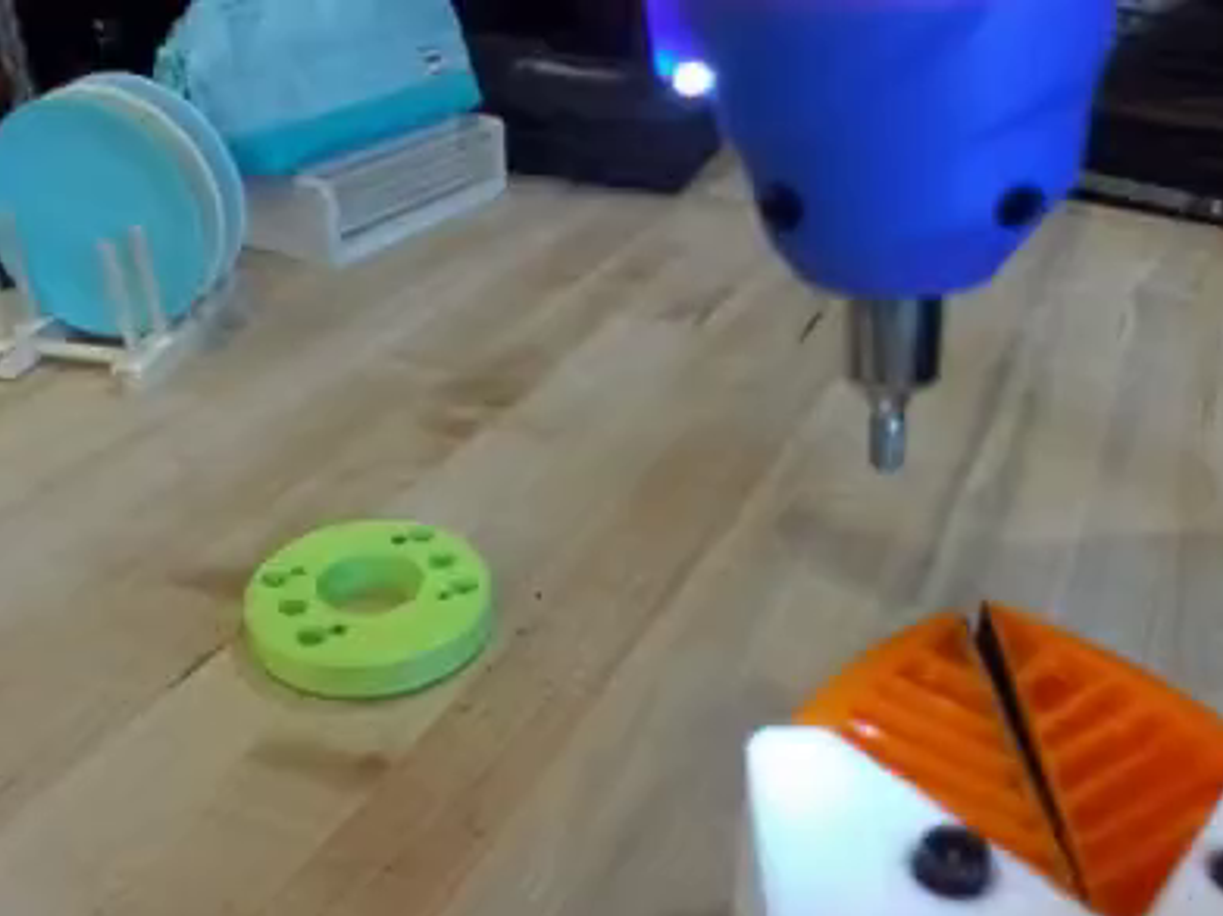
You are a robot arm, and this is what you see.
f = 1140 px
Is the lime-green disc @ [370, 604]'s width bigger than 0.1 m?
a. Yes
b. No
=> b
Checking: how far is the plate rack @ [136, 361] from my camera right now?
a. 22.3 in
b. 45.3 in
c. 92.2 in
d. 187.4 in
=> a
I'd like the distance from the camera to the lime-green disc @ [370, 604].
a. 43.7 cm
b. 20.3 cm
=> a
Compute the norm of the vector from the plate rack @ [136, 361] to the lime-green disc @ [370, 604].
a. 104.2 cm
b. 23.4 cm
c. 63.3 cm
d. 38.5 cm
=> b
